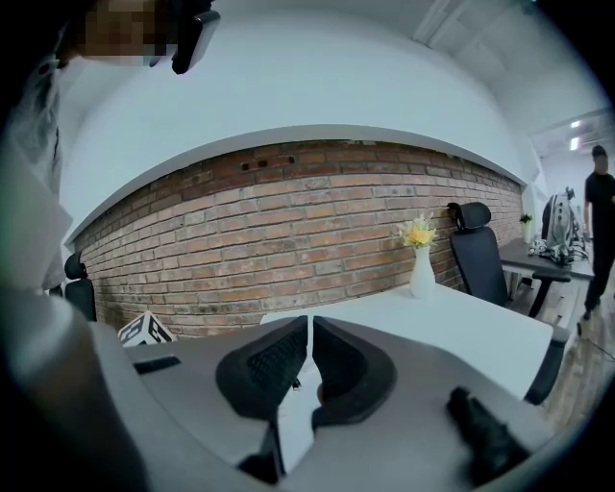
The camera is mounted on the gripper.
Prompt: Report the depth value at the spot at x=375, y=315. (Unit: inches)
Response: 17.8 in

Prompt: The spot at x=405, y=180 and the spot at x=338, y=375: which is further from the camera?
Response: The spot at x=405, y=180

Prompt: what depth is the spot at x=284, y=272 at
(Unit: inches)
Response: 22.8 in

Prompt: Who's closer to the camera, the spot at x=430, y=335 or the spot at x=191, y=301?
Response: The spot at x=430, y=335

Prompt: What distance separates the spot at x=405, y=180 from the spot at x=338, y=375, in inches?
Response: 31.2 in

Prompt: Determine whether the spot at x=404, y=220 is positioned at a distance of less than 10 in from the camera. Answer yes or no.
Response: No

